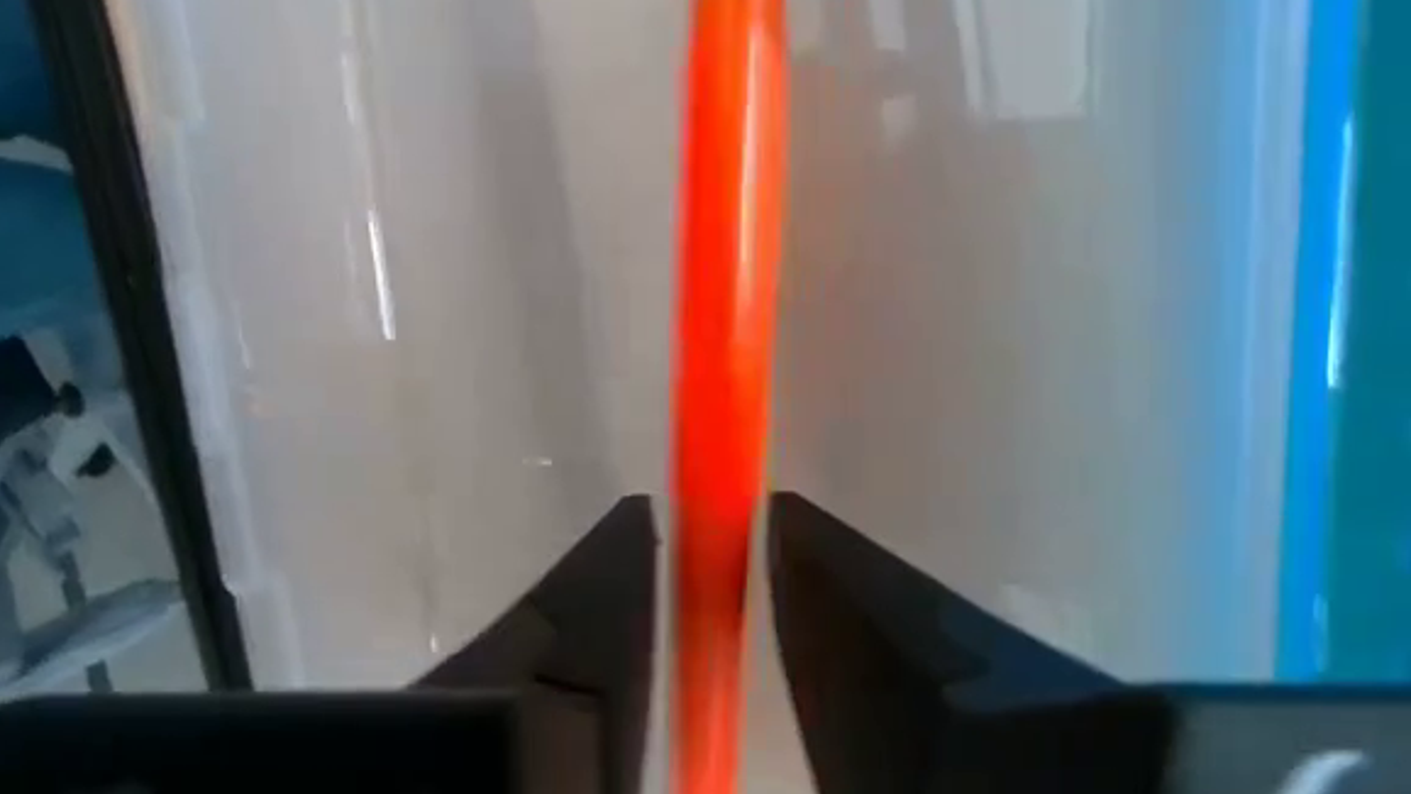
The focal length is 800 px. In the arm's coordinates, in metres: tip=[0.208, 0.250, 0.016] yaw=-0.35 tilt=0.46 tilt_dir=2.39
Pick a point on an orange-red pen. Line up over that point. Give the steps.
Orange-red pen: at (736, 108)
Where the gripper would land: (721, 528)
Offset right in the image ≈ 0.004 m
Offset up in the image ≈ 0.054 m
Image right, in the arm's axes = (cos(yaw), sin(yaw)) = (cos(-0.35), sin(-0.35)) = (0.939, -0.343)
Image up, in the arm's axes = (-sin(yaw), cos(yaw)) = (0.343, 0.939)
Move = offset right · image right + offset up · image up = 0.004 · (0.939, -0.343) + 0.054 · (0.343, 0.939) = (0.022, 0.049) m
Goal = tip + move = (0.208, 0.250) + (0.022, 0.049) = (0.230, 0.299) m
Distance to move = √(0.022² + 0.049²) = 0.054 m
Lined up before moving (within 0.02 m)? 0.054 ≥ 0.02, so no
